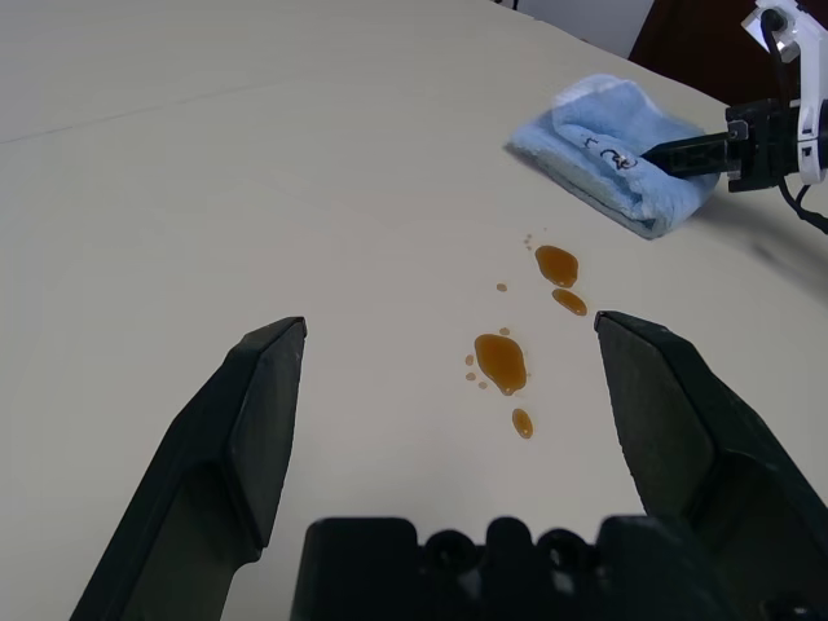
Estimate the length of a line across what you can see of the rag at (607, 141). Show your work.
Physical size ≈ 14.9 cm
Edges: (554, 104), (699, 206)
Size in the image = √((699 - 554)² + (206 - 104)²) = 177 px
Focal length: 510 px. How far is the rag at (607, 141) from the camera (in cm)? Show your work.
Distance from the camera = focal length × physical size / size in the image = 510 × 14.9 / 177 = 42.9 cm
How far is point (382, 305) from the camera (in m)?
0.304
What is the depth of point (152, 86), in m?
0.422
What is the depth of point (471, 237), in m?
0.367
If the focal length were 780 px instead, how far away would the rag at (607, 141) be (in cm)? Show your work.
Distance from the camera = focal length × physical size / size in the image = 780 × 14.9 / 177 = 65.7 cm
